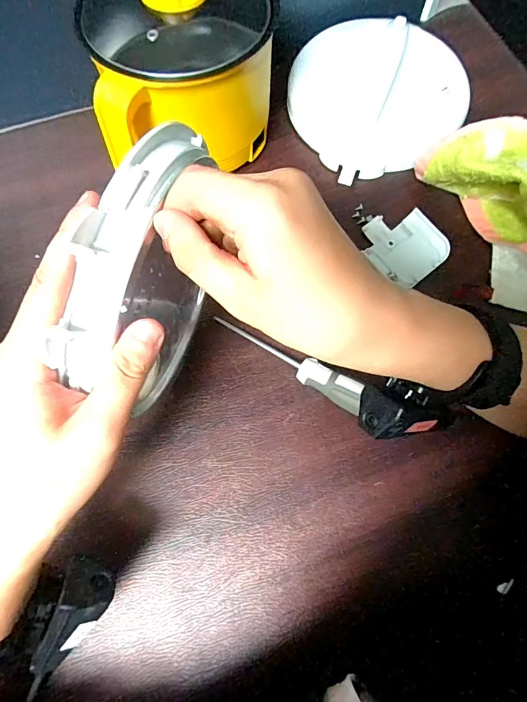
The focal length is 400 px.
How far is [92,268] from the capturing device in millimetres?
169

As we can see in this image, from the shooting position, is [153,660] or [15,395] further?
[153,660]

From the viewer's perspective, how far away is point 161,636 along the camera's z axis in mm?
300

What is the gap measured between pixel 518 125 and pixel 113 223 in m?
0.39

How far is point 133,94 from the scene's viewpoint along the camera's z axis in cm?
32.4

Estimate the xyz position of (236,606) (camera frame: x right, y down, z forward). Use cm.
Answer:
(-2.1, 19.6, 30.4)

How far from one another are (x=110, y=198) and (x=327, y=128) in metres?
0.36

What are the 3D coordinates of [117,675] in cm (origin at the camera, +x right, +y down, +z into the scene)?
(-10.6, 23.6, 28.8)

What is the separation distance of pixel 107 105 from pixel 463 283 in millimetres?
354

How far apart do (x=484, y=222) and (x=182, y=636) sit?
468mm

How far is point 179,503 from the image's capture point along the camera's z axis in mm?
328

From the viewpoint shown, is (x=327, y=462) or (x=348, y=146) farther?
(x=348, y=146)

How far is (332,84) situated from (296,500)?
0.44 metres

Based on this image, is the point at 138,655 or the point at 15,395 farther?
the point at 138,655

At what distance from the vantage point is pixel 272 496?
1.082 ft

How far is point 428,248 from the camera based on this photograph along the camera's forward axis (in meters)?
0.40

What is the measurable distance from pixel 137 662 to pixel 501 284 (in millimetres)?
455

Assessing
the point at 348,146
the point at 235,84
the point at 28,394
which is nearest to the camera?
the point at 28,394

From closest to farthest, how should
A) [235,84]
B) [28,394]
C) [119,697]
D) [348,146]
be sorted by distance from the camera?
[28,394], [119,697], [235,84], [348,146]

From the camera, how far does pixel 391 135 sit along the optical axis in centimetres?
43.8

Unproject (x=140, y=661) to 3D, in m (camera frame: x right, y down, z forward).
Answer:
(-0.091, 0.229, 0.293)

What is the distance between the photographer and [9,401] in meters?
0.17

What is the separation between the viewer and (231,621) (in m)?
0.30
